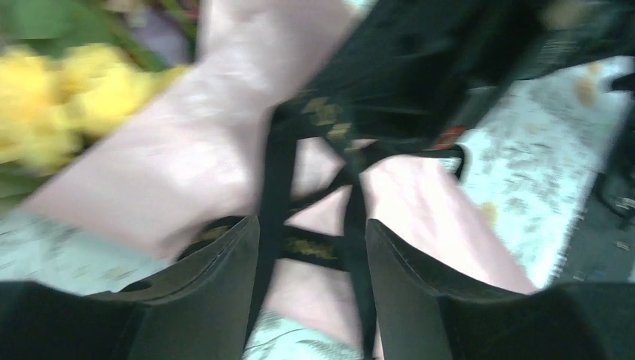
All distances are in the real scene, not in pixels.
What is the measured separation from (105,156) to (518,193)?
0.392 meters

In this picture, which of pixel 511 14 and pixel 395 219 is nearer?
pixel 511 14

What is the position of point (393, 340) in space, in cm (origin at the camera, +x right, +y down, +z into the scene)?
(2.3, 4.8, 9.8)

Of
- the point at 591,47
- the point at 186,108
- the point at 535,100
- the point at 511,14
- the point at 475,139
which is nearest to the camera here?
the point at 511,14

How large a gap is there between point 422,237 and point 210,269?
0.201 m

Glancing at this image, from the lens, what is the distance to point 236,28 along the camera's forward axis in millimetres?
211

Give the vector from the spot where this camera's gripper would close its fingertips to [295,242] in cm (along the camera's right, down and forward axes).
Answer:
(-1.5, 2.5, 8.7)

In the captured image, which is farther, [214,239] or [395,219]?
[395,219]

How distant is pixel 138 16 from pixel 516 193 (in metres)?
0.402

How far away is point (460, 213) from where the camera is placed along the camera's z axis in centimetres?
26.4

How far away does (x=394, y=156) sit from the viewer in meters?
0.247

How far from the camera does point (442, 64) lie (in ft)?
0.451

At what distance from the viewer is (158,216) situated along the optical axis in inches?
8.03

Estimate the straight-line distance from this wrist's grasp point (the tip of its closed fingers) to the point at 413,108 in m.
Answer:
0.074

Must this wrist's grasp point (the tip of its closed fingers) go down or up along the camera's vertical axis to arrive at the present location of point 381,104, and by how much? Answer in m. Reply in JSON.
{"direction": "up", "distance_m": 0.057}

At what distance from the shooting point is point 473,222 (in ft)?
0.877

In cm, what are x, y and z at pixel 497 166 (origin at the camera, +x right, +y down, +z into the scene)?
(19.8, -1.9, 35.5)

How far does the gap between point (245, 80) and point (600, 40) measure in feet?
0.597

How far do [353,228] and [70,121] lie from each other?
19.0 cm

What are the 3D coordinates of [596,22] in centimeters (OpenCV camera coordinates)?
(11.7, -6.8, 13.5)

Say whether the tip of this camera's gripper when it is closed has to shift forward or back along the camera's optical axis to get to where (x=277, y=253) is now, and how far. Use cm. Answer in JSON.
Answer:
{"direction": "forward", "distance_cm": 7.1}

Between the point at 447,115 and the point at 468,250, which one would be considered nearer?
the point at 447,115

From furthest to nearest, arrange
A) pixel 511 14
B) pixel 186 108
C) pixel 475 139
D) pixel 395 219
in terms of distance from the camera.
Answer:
pixel 475 139, pixel 395 219, pixel 186 108, pixel 511 14

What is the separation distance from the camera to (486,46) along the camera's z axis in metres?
0.124

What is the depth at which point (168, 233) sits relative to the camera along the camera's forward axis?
210 millimetres

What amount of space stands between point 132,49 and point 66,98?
0.236 ft

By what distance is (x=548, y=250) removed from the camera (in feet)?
1.218
